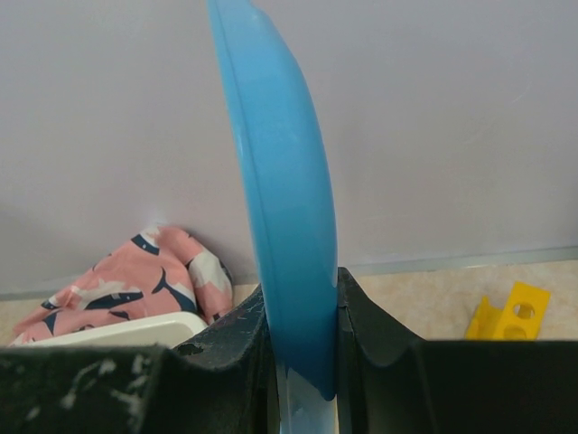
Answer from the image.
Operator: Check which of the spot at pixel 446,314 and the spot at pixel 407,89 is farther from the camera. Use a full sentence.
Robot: Comparing the spot at pixel 446,314 with the spot at pixel 407,89, the object at greater depth is the spot at pixel 446,314.
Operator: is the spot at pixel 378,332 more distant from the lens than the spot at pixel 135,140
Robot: nope
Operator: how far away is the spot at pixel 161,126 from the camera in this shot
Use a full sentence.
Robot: In camera coordinates, the spot at pixel 161,126 has a depth of 500 mm.
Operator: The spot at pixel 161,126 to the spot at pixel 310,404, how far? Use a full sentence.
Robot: The 3D distance between the spot at pixel 161,126 and the spot at pixel 310,404 comes to 455 mm.
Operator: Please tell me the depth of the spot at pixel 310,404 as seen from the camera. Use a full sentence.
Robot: Along the camera's viewing axis, the spot at pixel 310,404 is 109 mm out.
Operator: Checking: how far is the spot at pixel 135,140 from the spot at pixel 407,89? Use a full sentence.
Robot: Measured in 3D, the distance from the spot at pixel 135,140 to the spot at pixel 407,89 is 346 mm.
